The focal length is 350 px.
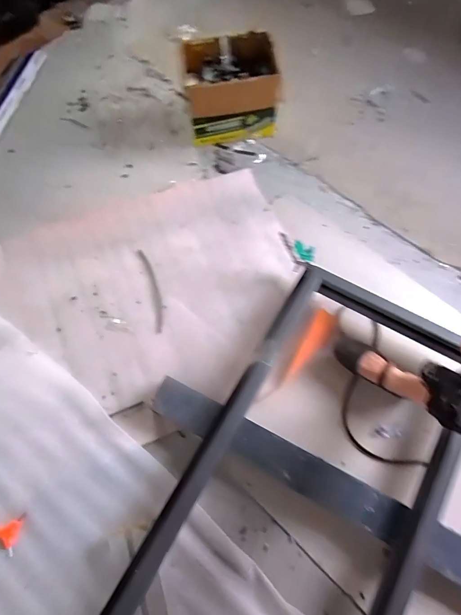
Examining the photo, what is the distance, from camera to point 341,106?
5.054ft

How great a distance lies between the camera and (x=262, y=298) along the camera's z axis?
3.685 feet

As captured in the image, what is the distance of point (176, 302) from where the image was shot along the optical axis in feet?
3.679

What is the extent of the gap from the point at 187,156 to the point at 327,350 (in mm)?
942

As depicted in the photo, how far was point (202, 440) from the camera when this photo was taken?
90.4cm

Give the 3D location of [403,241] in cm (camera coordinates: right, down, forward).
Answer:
(60.6, -22.6, 123.1)

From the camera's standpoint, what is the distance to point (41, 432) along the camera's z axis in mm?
968

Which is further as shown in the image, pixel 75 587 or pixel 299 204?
pixel 299 204

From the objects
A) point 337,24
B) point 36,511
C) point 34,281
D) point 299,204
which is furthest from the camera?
point 337,24

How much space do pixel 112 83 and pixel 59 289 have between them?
1.006 metres

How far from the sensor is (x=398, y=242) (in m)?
1.230

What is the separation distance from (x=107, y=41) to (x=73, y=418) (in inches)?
67.12

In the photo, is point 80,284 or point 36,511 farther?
point 80,284

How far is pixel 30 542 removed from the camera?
85.7 cm

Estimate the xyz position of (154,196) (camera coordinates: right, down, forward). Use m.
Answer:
(-0.268, -0.390, 1.259)

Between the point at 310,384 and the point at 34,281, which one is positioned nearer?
the point at 310,384

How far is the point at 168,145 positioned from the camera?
1445mm

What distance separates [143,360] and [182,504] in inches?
16.21

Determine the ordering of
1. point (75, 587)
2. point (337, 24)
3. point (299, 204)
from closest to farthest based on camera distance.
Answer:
point (75, 587) → point (299, 204) → point (337, 24)

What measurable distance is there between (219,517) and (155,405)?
0.333 meters

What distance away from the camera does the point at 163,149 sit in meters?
1.434

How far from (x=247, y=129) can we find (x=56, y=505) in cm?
141.2

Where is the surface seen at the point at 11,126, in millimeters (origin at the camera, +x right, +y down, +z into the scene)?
(-888, -730, 1470)
